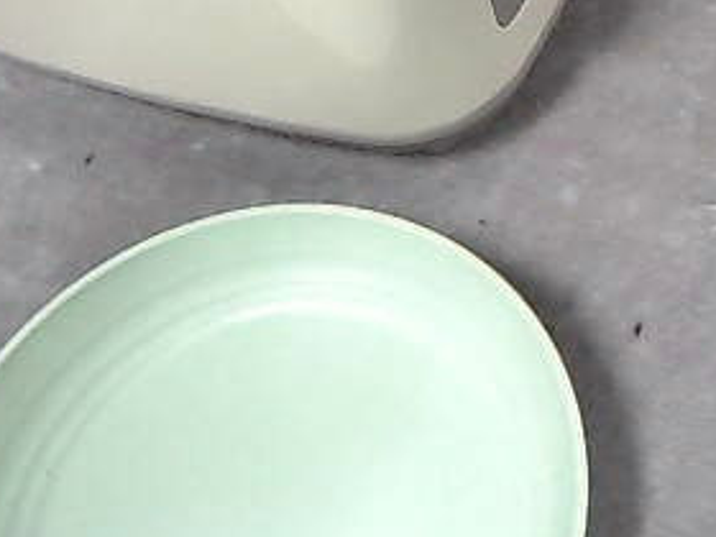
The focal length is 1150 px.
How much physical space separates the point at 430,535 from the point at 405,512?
0.036 ft

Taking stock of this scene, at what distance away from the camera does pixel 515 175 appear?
388mm

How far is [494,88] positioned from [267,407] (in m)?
0.125

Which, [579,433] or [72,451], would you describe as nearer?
[579,433]

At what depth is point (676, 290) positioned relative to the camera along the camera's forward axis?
34.8 cm

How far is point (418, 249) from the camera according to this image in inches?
14.01

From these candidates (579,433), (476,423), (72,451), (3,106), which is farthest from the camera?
(3,106)

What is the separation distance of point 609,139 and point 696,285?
64mm

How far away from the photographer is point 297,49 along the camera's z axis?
35.7cm

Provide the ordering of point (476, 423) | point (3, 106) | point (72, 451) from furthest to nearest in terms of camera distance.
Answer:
1. point (3, 106)
2. point (72, 451)
3. point (476, 423)

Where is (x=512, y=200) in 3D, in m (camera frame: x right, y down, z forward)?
(0.051, -0.023, 0.383)

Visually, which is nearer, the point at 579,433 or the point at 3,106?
the point at 579,433

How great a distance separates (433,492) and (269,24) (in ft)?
0.473

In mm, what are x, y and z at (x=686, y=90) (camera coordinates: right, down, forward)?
(110, -60, 385)

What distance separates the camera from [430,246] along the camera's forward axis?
13.84 inches

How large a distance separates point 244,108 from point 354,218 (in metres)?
0.065

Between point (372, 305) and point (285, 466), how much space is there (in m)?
0.058

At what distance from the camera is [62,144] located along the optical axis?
453 mm

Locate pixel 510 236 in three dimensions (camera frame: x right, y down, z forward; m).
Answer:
(0.049, -0.011, 0.376)

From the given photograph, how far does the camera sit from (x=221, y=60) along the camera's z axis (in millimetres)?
378

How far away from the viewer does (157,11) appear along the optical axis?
0.369 m

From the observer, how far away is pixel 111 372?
0.378 meters
